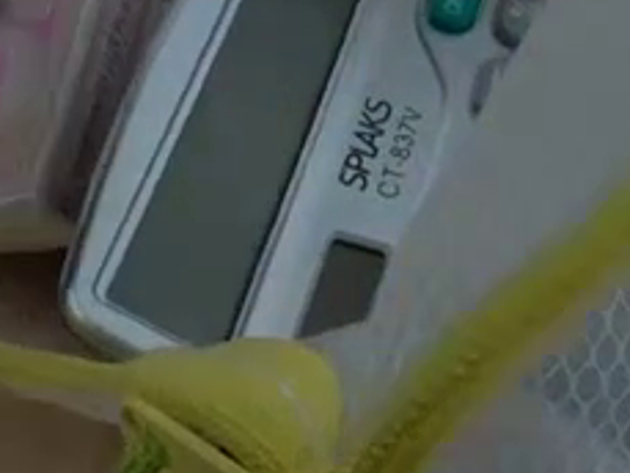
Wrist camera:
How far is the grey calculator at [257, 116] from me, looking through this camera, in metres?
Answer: About 0.208 metres from the camera.
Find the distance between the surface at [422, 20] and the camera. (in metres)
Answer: It's 0.224 metres away.
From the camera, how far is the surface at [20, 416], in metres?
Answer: Its depth is about 0.187 metres.
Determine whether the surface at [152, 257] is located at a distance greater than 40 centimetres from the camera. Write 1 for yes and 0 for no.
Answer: 0
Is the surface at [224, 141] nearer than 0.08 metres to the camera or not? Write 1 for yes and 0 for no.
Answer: 0
